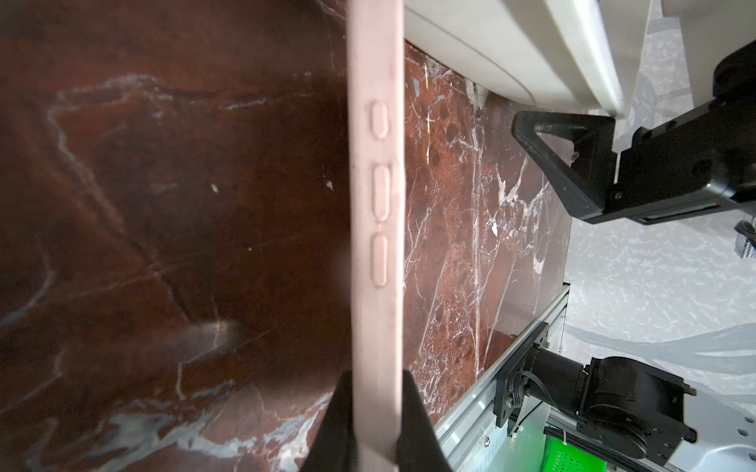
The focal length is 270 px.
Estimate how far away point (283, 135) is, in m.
0.095
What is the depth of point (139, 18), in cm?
6.8
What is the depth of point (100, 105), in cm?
6.5
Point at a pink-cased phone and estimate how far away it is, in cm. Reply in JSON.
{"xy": [374, 17], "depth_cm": 5.4}
